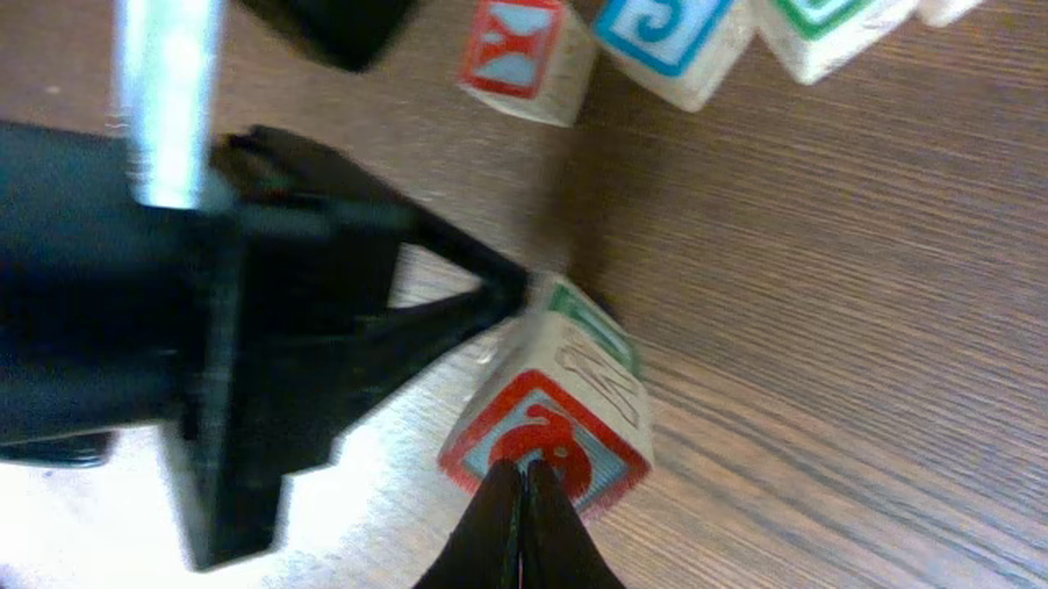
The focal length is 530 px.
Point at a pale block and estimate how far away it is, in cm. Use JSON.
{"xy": [533, 43], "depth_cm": 16.0}
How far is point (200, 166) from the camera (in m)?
0.10
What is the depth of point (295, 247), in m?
0.08
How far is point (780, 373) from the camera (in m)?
0.16
